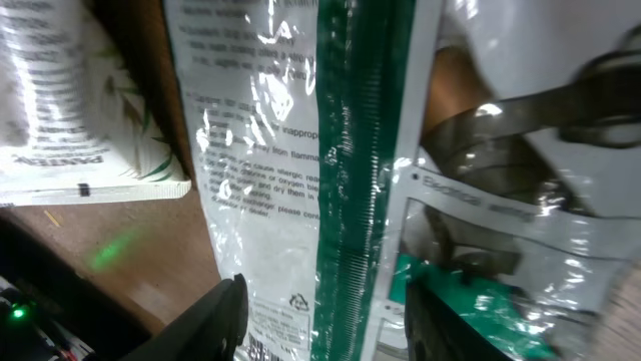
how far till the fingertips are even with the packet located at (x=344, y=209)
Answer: 0.8 in.
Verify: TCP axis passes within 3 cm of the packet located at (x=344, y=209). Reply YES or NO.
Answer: YES.
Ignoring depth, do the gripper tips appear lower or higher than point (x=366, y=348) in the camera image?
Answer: Higher.
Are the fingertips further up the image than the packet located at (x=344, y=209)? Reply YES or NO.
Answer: NO.
